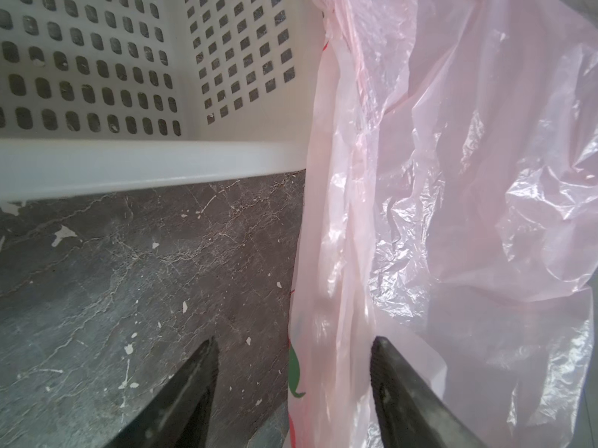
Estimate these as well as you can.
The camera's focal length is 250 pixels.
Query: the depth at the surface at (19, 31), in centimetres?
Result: 12.4
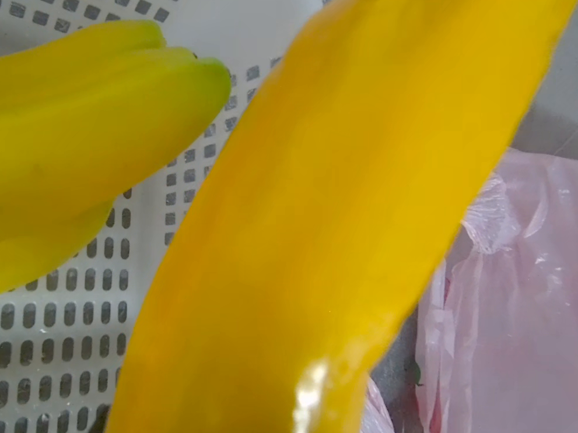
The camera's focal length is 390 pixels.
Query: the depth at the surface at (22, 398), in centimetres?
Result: 15.9
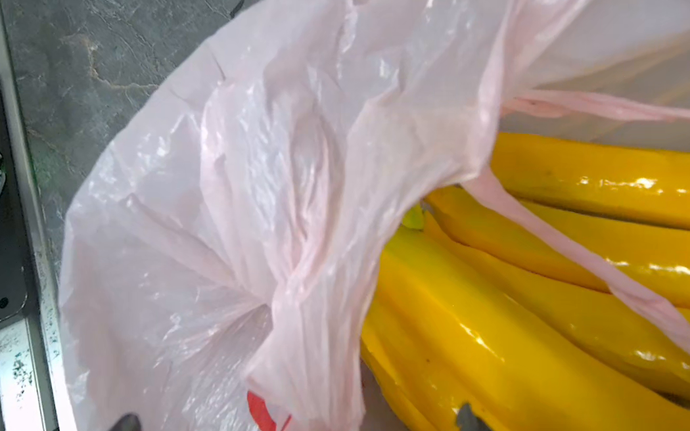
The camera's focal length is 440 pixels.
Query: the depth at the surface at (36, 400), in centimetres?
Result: 24.4
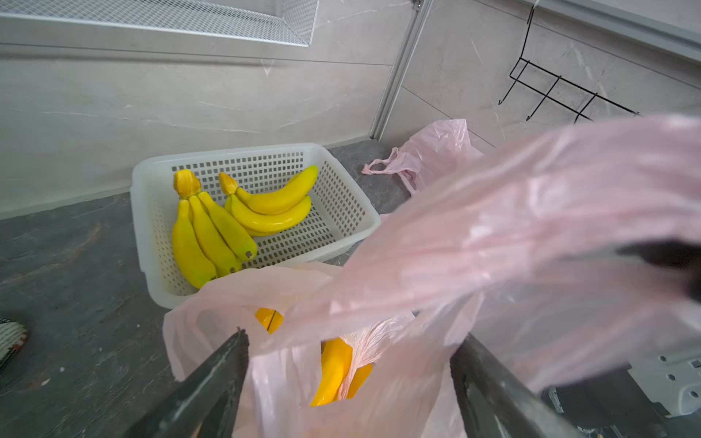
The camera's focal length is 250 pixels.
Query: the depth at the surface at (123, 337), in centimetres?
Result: 32.3
